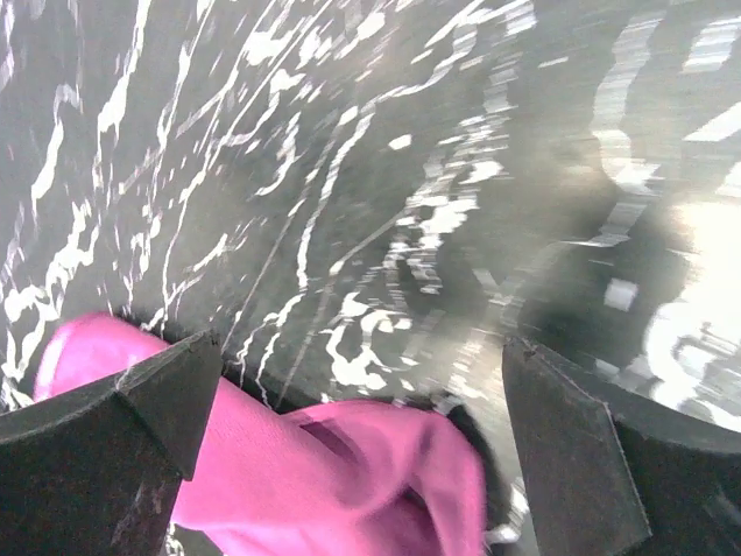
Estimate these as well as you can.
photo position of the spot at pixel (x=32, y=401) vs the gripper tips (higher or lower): lower
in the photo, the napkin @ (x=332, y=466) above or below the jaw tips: below
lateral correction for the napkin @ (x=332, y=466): left
